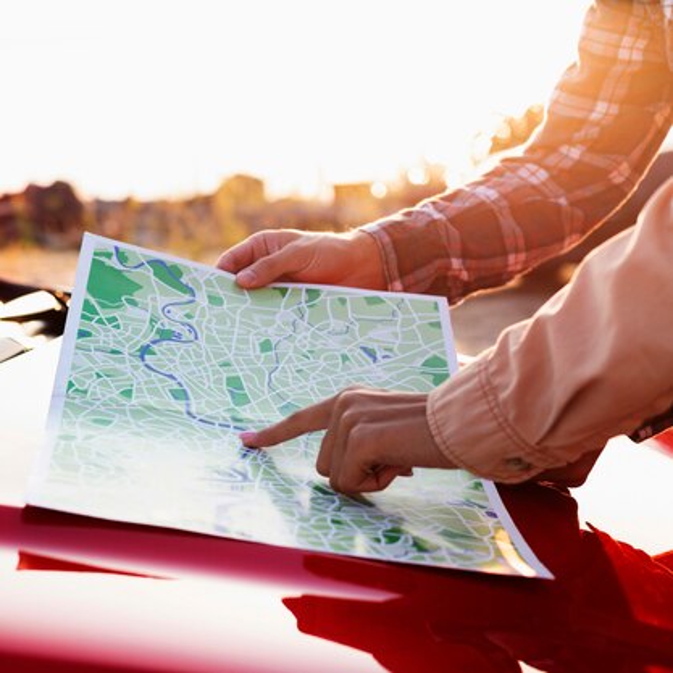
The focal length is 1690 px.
Operator: If you stretched a string from the paper map at (x=236, y=380) straight to the shirt cuff at (x=478, y=428), how long would it be?
Robot: 1.0 ft.
Operator: Estimate the camera's range to the shirt cuff at (x=478, y=428).
Robot: 4.3 ft.
Operator: What depth does the camera see the paper map at?
Robot: 5.1 ft.
Operator: What distance is the surface at (x=68, y=525) from the camera at?
Robot: 4.3 ft.
Operator: Checking: how far is the surface at (x=672, y=226) from the surface at (x=454, y=564)?
Robot: 1.0 ft.
Operator: What is the depth value of the surface at (x=454, y=564)?
Robot: 4.3 ft.
Operator: In this picture, how far from the camera is the surface at (x=254, y=562)?
Robot: 4.2 ft.
